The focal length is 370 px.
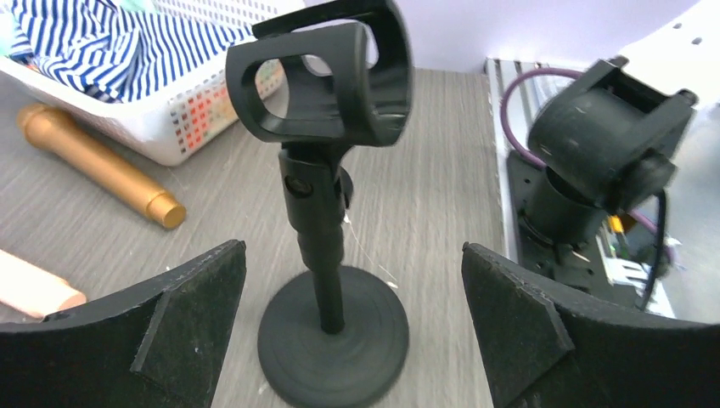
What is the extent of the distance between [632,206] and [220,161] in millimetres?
373

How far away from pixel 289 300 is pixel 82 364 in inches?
8.80

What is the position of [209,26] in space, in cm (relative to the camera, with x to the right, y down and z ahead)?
(-20.2, -24.1, 48.8)

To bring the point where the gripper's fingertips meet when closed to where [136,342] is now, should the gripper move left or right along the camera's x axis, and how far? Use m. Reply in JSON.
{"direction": "left", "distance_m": 0.045}

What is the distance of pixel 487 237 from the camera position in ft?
1.112

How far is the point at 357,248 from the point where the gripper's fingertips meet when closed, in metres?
0.182

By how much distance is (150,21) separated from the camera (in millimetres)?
497

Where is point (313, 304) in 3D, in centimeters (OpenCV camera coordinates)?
(-3.5, 7.4, 27.6)

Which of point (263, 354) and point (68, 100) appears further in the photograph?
point (68, 100)

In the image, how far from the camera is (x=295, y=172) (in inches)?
5.20

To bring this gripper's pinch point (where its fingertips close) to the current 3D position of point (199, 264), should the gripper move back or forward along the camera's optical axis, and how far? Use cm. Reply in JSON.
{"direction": "back", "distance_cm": 3.5}

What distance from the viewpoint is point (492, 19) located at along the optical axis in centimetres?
50.7

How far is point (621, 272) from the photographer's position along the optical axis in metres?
0.317

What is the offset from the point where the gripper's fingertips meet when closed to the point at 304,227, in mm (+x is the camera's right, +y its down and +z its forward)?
(-21, -9, 5)

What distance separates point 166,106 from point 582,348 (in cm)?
34.6

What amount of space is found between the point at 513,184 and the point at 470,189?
4.2cm

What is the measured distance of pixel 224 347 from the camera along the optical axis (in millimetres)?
128

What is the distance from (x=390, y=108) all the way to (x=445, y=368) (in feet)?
0.716

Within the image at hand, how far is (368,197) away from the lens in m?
0.369

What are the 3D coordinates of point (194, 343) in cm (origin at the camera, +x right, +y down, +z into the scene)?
(-4.7, 3.9, 10.4)

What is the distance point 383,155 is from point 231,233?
0.180 meters

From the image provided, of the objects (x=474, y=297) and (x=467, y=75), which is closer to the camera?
(x=474, y=297)

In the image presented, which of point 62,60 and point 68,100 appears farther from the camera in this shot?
point 62,60

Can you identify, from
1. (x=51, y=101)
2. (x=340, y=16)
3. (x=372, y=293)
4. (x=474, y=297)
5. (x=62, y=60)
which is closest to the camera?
(x=340, y=16)

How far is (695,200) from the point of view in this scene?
1.225ft

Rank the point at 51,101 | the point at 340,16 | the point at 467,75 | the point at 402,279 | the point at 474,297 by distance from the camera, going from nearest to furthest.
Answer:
the point at 340,16
the point at 474,297
the point at 402,279
the point at 51,101
the point at 467,75

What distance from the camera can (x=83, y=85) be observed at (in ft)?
1.012
